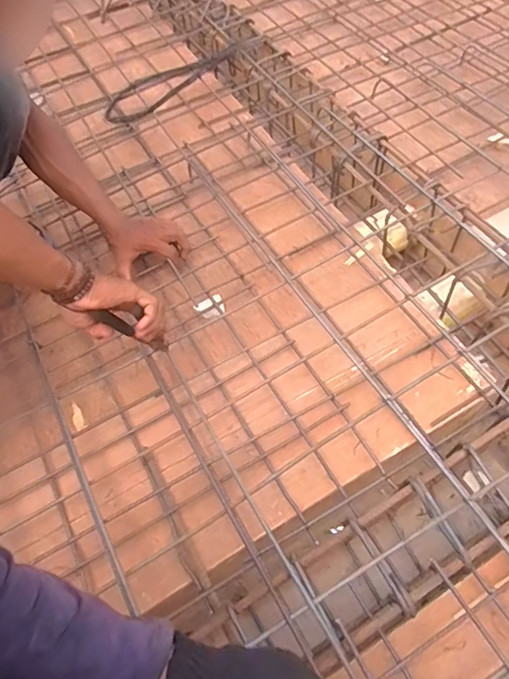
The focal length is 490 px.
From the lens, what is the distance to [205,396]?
2.723 ft

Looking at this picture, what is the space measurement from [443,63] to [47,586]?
1.516 m

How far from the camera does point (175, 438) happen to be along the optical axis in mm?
776

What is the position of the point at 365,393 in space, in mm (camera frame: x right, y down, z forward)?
(182, 89, 797)

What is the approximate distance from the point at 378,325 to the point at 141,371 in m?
0.432

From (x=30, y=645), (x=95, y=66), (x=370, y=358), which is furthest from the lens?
(x=95, y=66)

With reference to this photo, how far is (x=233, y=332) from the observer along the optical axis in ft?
3.003

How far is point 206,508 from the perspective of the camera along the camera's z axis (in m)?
0.732

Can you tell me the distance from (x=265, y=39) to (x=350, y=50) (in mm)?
244

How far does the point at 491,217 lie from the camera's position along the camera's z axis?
1025 mm

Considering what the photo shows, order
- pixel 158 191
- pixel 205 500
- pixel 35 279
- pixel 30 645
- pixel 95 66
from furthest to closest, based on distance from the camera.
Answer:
pixel 95 66
pixel 158 191
pixel 205 500
pixel 35 279
pixel 30 645

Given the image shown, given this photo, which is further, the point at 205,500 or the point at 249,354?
the point at 249,354

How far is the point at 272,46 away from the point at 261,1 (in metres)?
0.334

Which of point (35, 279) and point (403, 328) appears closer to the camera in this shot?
point (35, 279)

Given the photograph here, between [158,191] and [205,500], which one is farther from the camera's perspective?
[158,191]

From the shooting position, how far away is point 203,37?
151.3 centimetres

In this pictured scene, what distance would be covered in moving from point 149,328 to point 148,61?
1184 millimetres

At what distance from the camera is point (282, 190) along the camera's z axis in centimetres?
108.9

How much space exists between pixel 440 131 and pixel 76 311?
3.416ft

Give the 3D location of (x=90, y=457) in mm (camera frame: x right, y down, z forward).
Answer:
(-265, 190, 788)

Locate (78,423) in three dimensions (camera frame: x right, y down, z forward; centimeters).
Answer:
(-30.6, 14.6, 85.1)

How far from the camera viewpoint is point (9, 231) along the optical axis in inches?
18.47

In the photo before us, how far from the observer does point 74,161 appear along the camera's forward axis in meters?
0.905
